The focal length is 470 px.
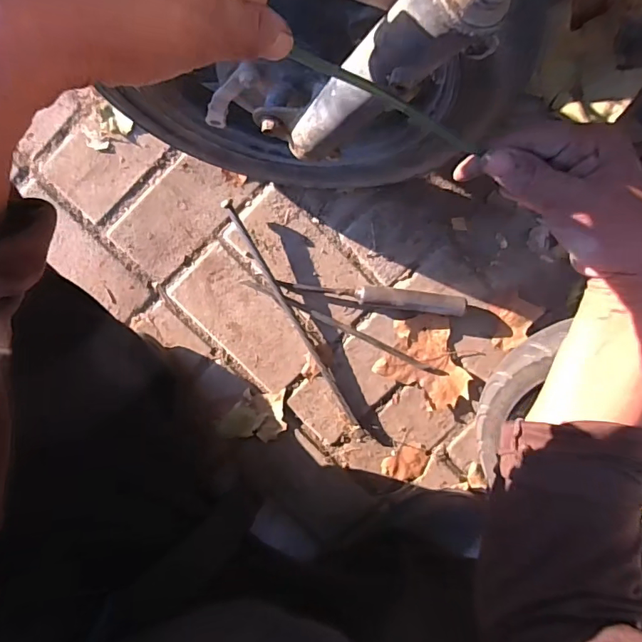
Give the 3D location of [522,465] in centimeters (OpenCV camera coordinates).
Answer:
(13.3, 9.5, 31.4)

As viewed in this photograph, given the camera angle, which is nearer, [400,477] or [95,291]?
[95,291]

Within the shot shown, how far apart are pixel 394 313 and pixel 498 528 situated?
12.09 inches

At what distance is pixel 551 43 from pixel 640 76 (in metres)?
0.103

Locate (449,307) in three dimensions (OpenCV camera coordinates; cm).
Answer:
(15.6, -1.6, 57.8)

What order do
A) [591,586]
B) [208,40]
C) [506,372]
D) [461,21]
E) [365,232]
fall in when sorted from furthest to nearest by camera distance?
[365,232] > [506,372] > [591,586] > [461,21] > [208,40]

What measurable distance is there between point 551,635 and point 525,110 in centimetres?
54.0

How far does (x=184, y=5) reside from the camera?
0.471 feet

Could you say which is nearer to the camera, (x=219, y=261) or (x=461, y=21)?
(x=461, y=21)

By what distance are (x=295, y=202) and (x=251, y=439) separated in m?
0.303

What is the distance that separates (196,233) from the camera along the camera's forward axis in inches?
22.20

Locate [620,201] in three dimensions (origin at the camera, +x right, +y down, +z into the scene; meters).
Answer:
(0.172, -0.069, 0.278)

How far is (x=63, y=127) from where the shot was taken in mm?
534

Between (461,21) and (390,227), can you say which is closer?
(461,21)

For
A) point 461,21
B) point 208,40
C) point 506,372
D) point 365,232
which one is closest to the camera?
point 208,40

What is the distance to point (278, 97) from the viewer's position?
36.9 cm

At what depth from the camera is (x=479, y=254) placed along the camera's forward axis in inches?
23.46

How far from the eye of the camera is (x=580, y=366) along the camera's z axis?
0.315m

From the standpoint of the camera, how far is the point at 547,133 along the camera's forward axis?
0.950 feet

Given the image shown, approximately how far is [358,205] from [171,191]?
22.4cm

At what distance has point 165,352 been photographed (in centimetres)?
57.1

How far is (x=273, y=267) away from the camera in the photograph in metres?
0.575

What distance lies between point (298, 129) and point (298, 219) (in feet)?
0.699
